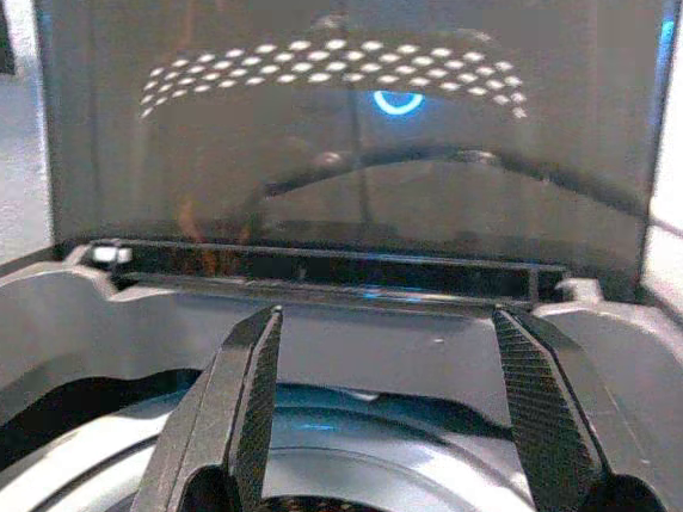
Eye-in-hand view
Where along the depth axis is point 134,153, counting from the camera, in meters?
Somewhere near 0.344 m.

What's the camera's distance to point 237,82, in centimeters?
Its depth is about 31.6 cm.

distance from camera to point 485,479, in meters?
Its depth is about 0.340 m.

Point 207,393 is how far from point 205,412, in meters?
I get 0.004 m.

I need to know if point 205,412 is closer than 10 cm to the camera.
Yep.

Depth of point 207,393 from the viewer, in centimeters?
Maybe 7.9 cm.

